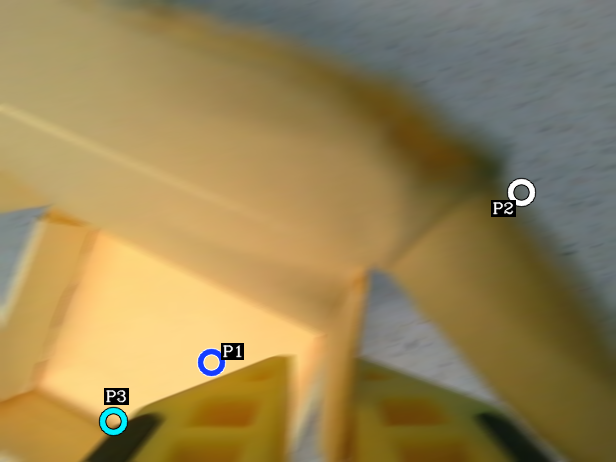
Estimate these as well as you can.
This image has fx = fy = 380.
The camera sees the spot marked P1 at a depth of 19.9cm.
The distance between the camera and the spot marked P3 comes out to 20.0cm.
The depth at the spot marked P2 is 22.0cm.
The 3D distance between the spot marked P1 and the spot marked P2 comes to 20.0cm.
